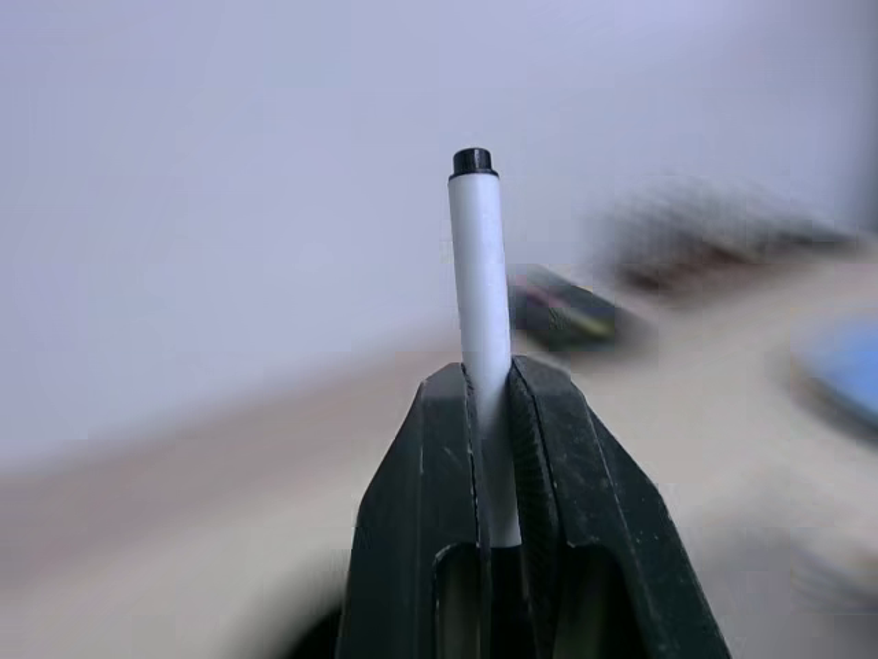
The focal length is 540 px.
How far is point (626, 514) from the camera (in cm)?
6.2
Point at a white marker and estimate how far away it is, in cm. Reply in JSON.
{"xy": [473, 184], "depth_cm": 9.7}
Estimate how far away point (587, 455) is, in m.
0.068
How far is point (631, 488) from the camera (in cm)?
6.5
